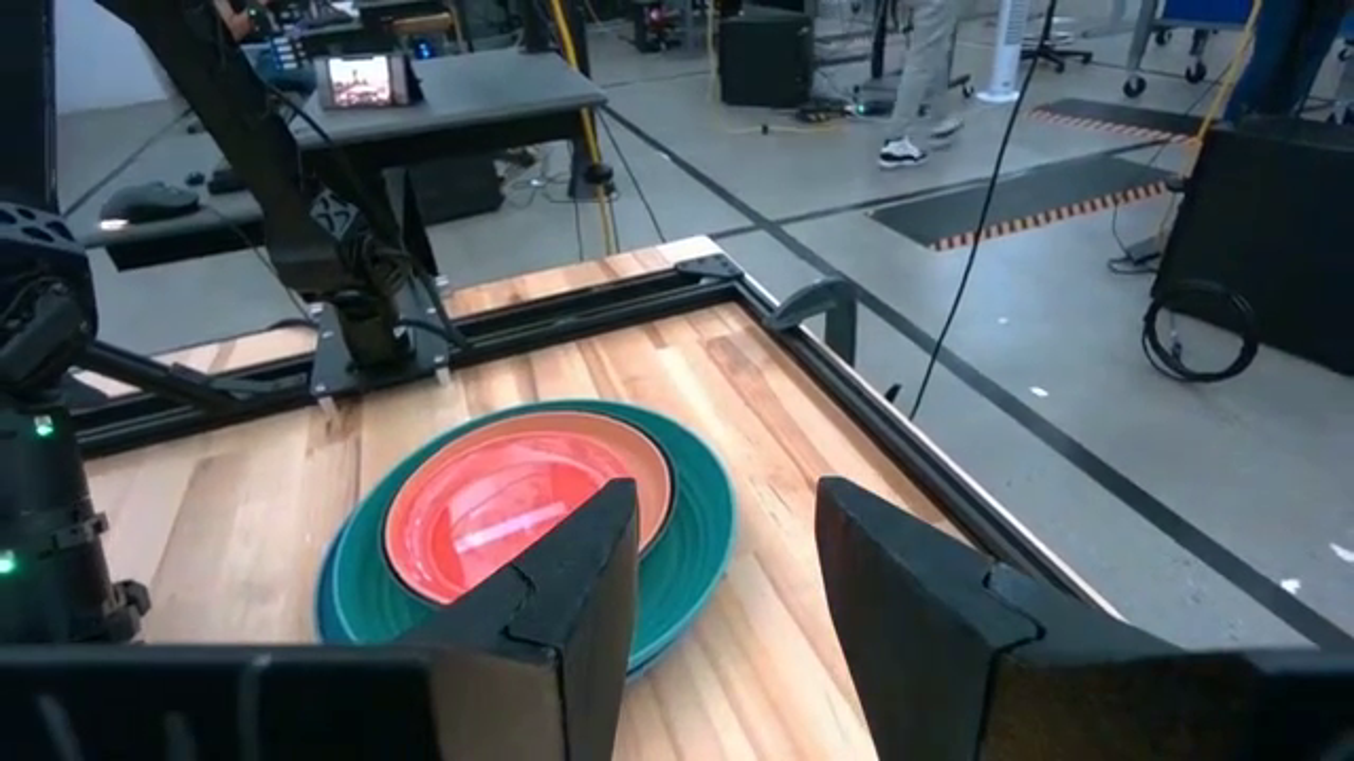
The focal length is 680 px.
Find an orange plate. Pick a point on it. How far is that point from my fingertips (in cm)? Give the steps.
Where the fingertips would meet: at (738, 498), depth ≈ 10.9 cm
Orange plate: at (491, 493), depth ≈ 47.7 cm
Forward = object depth − fingertip depth = 47.7 − 10.9 = 36.8 cm
Right of the fingertips ≈ -13.7 cm
Down from the fingertips ≈ 5.9 cm
Distance = √(forward² + right² + down²) = √(36.8² + (-13.7)² + 5.9²) = 39.7 cm
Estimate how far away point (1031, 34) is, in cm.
425.5
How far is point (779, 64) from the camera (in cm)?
406.0
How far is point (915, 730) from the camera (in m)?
0.074
